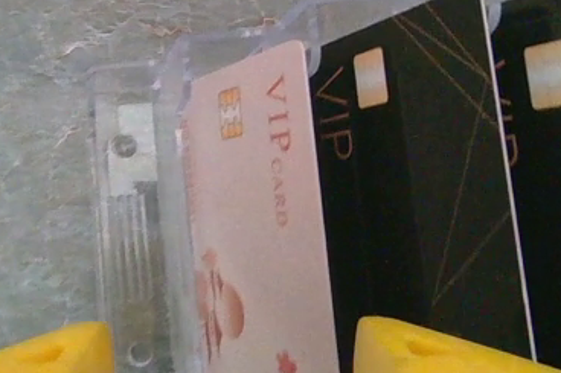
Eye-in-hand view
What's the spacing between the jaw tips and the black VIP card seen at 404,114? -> 2.0in
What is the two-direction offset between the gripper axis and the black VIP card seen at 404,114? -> 1.2in to the right, 1.0in up
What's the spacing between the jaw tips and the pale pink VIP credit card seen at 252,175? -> 1.6in
